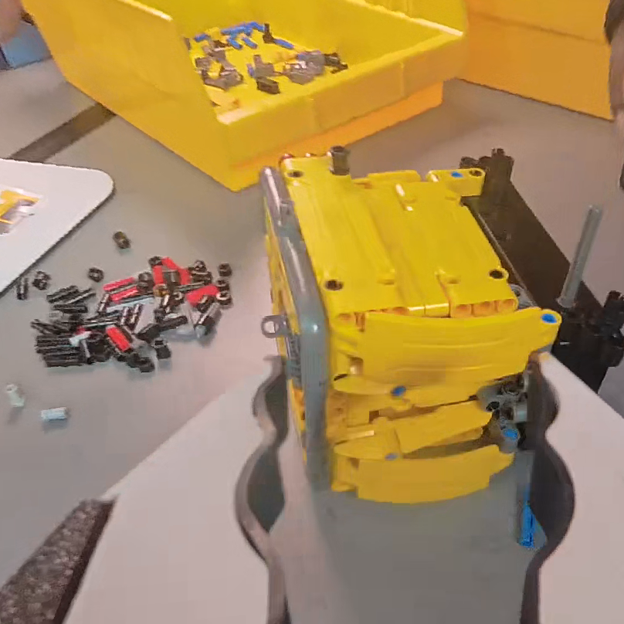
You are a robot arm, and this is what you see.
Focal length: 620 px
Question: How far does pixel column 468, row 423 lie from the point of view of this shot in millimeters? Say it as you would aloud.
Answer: one hundred ninety-two millimetres

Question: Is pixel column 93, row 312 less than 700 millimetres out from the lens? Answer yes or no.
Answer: yes

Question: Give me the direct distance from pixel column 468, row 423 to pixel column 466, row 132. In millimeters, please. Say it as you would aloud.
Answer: three hundred twenty-seven millimetres

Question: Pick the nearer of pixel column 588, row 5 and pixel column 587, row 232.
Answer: pixel column 587, row 232

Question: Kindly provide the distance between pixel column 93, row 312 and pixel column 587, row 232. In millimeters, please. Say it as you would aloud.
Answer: two hundred fifty-eight millimetres

